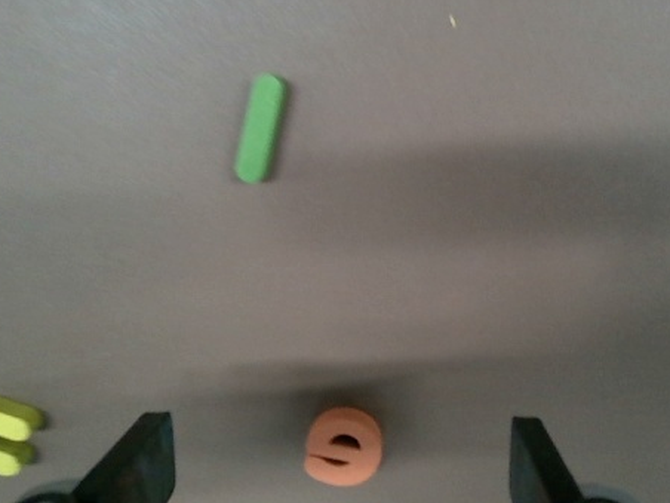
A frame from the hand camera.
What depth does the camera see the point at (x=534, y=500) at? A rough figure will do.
~12 cm.
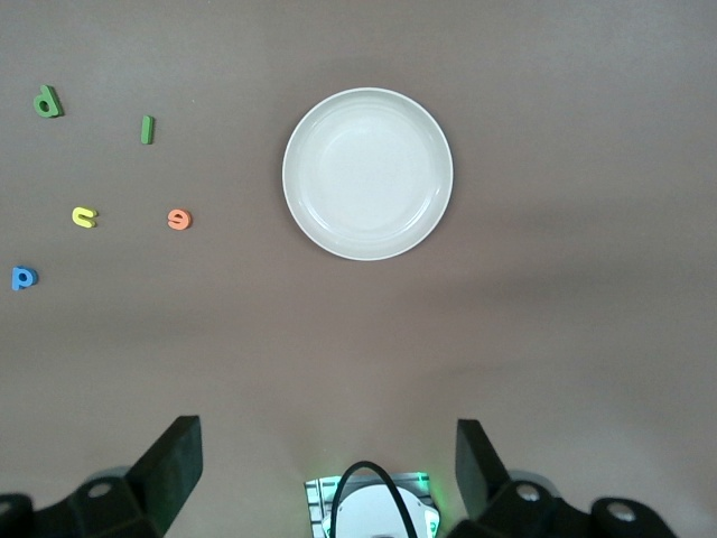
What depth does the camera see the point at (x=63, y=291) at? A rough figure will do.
~57 cm.
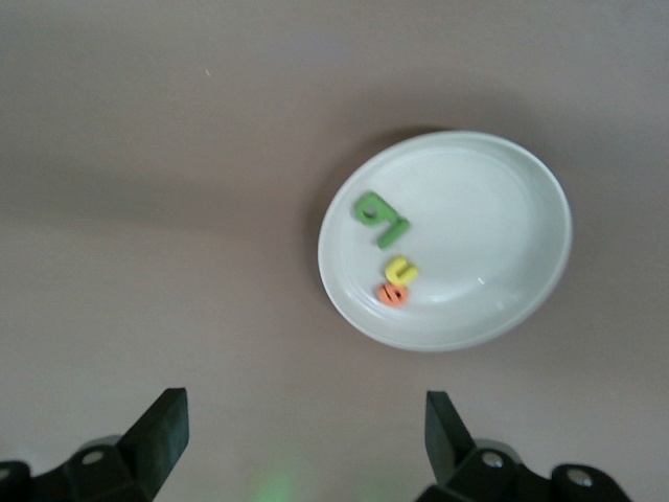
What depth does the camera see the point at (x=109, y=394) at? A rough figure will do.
~45 cm.
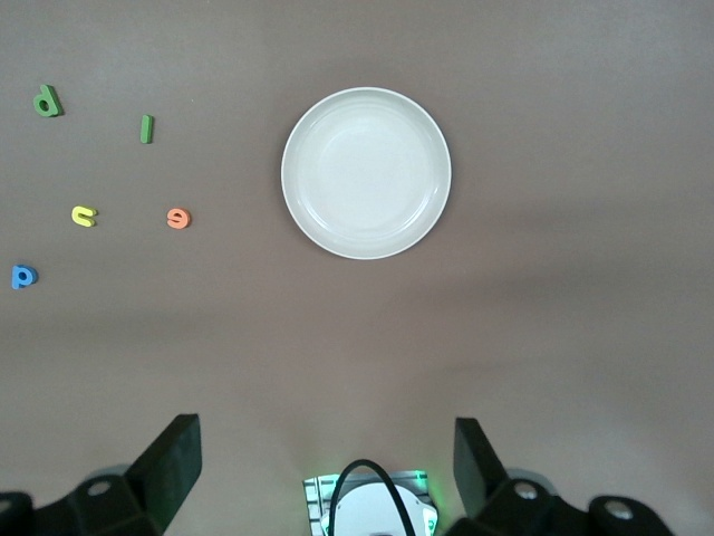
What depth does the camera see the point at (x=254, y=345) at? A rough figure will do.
~60 cm.
